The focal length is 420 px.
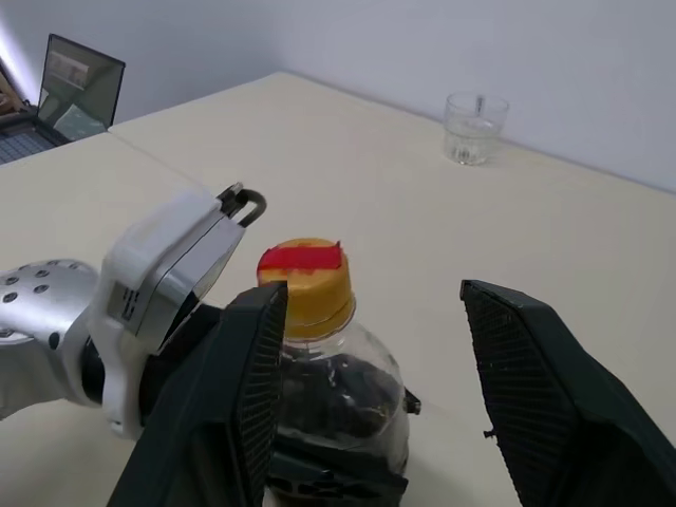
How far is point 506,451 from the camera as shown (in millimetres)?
78

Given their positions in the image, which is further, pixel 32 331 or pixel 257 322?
pixel 32 331

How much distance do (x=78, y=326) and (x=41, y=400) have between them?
49 mm

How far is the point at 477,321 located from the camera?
9.5 centimetres

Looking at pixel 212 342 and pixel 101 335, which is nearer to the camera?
pixel 212 342

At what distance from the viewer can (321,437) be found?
136 millimetres

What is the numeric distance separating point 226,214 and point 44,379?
11.8 centimetres

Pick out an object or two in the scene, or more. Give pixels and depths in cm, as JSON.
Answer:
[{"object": "laptop", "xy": [75, 90], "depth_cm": 88.1}]

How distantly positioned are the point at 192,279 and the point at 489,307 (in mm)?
85

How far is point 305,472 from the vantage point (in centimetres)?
13.7

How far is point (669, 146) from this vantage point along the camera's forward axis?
20.47 inches

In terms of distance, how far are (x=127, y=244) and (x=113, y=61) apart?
876 millimetres

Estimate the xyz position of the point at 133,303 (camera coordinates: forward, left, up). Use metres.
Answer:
(0.129, 0.061, -0.016)

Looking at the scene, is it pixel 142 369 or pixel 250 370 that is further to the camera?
pixel 142 369

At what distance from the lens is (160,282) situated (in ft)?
0.40

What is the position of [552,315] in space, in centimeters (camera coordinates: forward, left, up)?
(7.6, -4.1, -1.2)

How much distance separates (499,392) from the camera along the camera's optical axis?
81 millimetres

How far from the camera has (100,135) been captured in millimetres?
635
